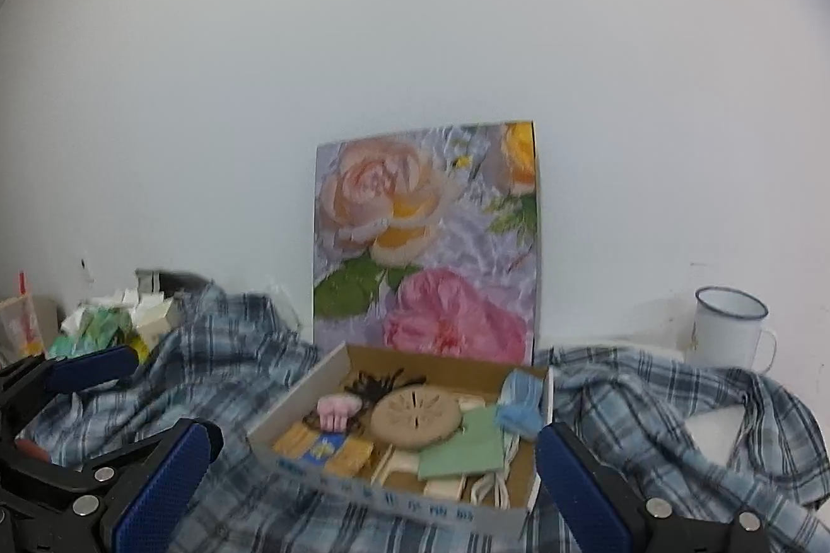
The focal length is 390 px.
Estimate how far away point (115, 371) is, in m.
0.19
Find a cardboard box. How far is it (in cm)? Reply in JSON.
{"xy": [470, 378], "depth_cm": 40.2}
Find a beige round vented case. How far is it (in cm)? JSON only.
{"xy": [418, 417], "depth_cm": 33.7}
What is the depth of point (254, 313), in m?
0.58
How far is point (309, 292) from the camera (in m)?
0.65
